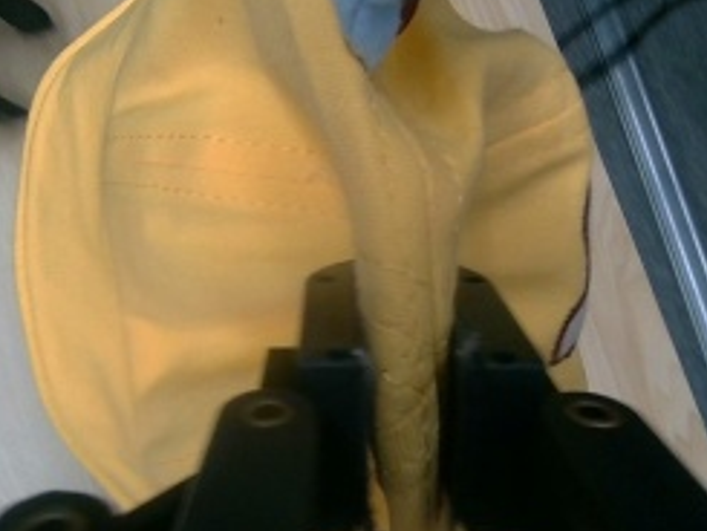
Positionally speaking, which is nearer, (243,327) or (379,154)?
(379,154)

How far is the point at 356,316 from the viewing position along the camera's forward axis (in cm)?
9.0

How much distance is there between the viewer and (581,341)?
46.8 centimetres

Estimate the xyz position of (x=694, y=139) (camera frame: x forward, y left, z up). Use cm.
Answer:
(135.4, -71.7, 26.4)

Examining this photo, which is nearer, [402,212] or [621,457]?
[621,457]

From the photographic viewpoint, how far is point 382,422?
84mm

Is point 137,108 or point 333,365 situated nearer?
point 333,365

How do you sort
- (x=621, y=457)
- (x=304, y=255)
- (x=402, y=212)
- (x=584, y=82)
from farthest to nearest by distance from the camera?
(x=584, y=82) → (x=304, y=255) → (x=402, y=212) → (x=621, y=457)

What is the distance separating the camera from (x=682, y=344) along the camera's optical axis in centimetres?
124.6

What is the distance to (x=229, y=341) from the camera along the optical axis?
6.10 inches

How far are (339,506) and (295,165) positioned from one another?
0.08 meters

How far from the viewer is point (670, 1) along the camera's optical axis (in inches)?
55.86

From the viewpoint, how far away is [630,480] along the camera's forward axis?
6.0 centimetres

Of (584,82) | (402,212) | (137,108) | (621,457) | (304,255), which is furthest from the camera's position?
(584,82)

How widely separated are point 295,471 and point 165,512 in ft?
0.05

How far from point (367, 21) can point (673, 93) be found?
1485mm

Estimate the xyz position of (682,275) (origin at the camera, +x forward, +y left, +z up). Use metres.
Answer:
(1.278, -0.658, -0.021)

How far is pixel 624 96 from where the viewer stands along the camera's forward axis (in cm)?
133.3

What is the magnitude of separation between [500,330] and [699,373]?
134.9cm

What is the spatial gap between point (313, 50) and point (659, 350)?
47.2 cm

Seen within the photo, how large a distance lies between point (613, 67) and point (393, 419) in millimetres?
1432

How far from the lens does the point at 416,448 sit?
3.32 inches

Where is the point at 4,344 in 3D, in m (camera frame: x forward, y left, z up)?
(0.361, 0.207, -0.047)
